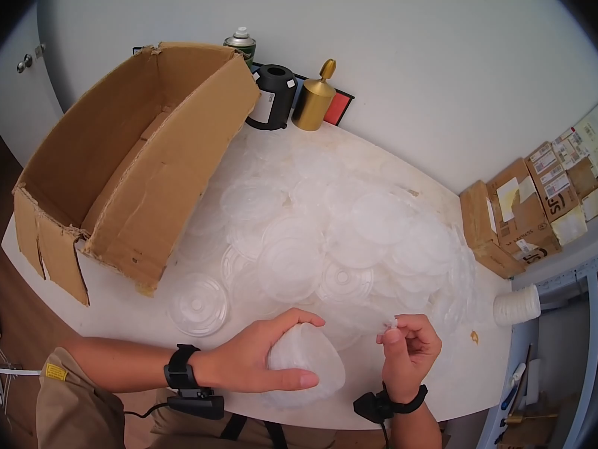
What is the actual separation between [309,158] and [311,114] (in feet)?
0.399

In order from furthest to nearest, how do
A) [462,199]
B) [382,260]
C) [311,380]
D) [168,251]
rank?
[462,199] → [382,260] → [168,251] → [311,380]

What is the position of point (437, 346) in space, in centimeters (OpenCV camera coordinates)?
(15.8, 13.6, 20.0)

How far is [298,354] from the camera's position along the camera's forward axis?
0.194m

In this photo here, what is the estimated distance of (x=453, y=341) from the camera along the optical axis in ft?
1.147

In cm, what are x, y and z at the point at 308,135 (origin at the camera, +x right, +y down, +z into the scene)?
(2.1, -19.3, 47.4)

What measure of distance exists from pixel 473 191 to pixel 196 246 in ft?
2.207

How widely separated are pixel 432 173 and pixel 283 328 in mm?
555

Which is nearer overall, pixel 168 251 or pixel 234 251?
pixel 168 251

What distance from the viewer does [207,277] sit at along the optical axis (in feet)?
0.962

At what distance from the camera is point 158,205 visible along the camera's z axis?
18.4 cm

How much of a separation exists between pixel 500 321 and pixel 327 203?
1.930 feet

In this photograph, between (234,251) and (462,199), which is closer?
(234,251)

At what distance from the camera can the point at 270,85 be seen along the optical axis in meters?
0.358

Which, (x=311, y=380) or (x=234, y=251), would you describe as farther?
(x=234, y=251)

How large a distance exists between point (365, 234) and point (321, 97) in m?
0.290

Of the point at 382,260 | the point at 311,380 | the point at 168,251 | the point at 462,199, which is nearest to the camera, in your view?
the point at 311,380

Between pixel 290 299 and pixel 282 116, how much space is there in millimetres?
355

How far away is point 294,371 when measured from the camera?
0.576ft

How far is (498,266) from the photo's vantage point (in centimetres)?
45.6

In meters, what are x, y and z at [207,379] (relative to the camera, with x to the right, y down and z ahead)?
(-0.096, 0.159, 0.186)

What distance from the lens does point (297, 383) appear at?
172mm

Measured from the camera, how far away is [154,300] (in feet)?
0.843
